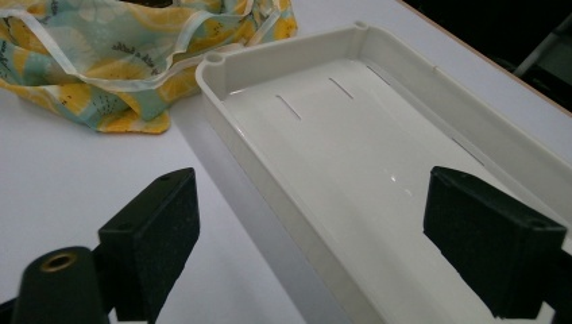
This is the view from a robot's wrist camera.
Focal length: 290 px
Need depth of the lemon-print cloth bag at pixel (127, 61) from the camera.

20.2 cm

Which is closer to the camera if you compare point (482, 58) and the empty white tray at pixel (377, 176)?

the empty white tray at pixel (377, 176)

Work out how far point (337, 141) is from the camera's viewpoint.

24.2 cm

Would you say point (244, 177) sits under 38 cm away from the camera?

yes

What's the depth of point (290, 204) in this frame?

16.4 cm

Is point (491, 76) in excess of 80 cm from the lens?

no

